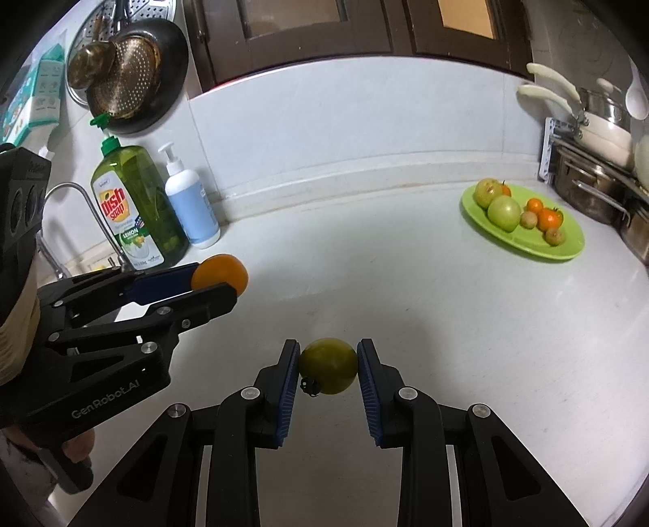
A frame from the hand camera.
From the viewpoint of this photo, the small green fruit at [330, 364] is 11 cm away.
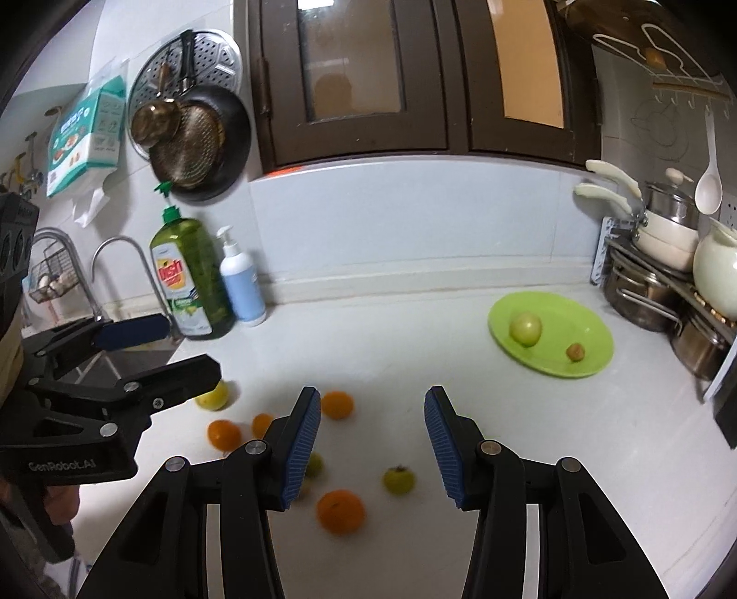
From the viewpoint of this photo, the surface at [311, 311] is 53 cm away.
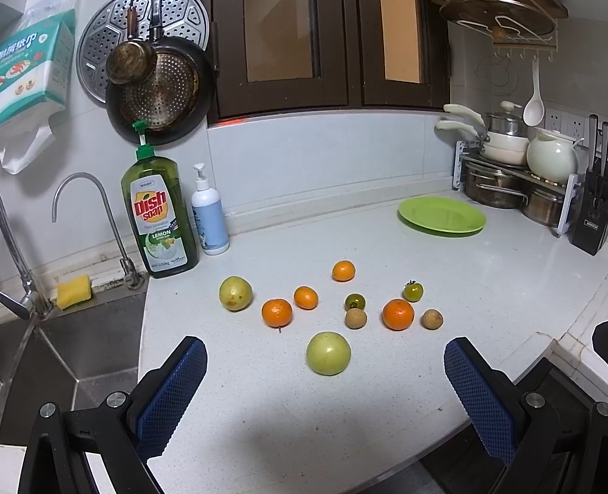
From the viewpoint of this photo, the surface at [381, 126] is 69 cm away.
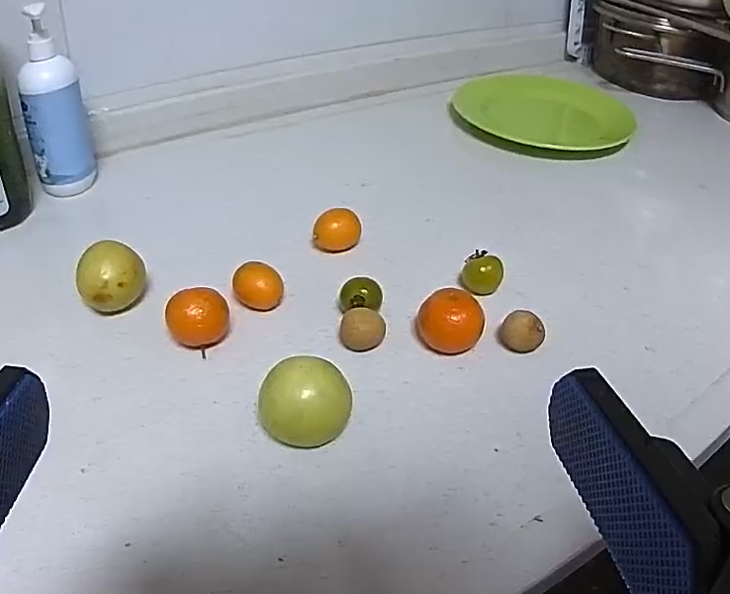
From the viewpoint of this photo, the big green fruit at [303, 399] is 31 cm away.
